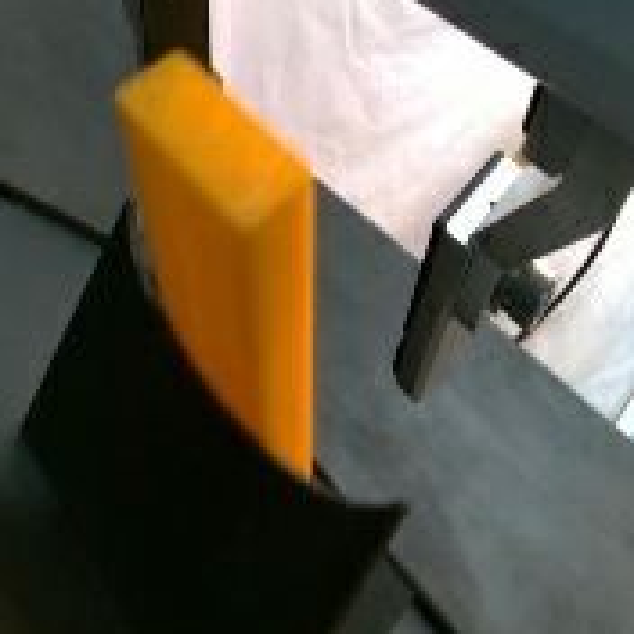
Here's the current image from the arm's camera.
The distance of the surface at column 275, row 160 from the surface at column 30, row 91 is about 35 cm.
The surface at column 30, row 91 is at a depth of 39 cm.
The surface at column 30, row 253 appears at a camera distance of 33 cm.
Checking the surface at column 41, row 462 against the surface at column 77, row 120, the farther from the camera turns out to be the surface at column 77, row 120.
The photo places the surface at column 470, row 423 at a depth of 43 cm.
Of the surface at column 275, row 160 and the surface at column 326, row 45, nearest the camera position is the surface at column 275, row 160.
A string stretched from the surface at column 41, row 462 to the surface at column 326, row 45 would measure 62 cm.
